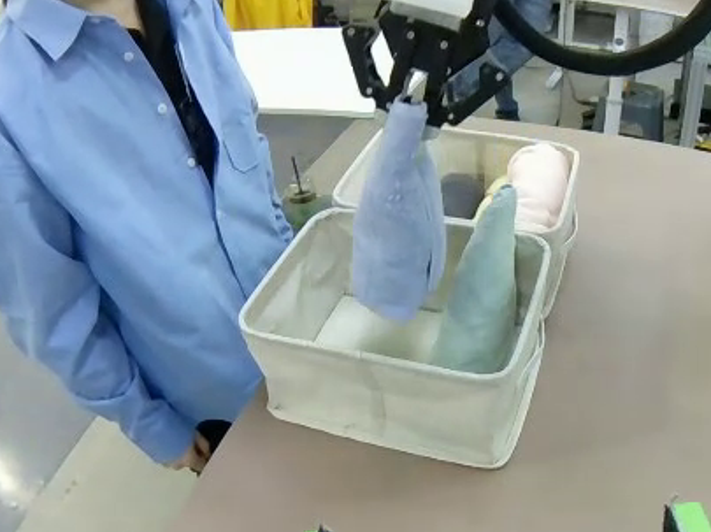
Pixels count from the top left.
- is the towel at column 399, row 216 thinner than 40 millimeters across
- no
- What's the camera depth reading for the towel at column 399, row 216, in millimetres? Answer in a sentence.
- Looking through the camera, the towel at column 399, row 216 is about 486 millimeters away.
